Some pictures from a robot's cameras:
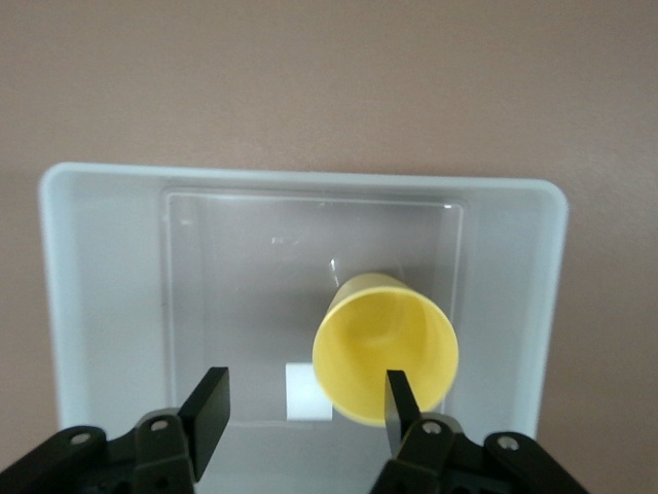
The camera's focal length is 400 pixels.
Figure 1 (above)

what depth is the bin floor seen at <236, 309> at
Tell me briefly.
Somewhere near 29.5 cm.
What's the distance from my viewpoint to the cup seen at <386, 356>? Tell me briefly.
Estimated at 27.8 cm.
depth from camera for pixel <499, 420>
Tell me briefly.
Around 30.6 cm.
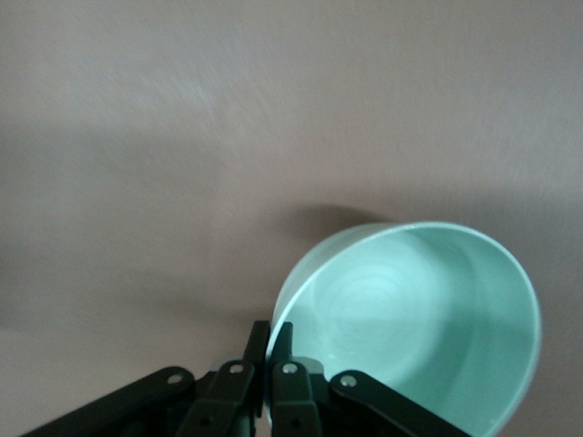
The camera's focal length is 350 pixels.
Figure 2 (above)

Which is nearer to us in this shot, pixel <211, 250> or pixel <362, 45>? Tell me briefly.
Closer: pixel <362, 45>
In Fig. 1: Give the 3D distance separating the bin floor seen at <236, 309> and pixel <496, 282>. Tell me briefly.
Around 19.1 cm, point to point.
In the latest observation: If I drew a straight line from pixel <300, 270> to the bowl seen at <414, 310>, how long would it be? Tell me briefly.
Looks like 6.7 cm.
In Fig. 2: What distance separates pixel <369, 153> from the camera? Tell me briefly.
About 17.7 cm.
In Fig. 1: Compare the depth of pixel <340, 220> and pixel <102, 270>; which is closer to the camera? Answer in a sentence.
Pretty sure it's pixel <102, 270>.
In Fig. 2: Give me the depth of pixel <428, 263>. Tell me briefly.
Looks like 17.6 cm.
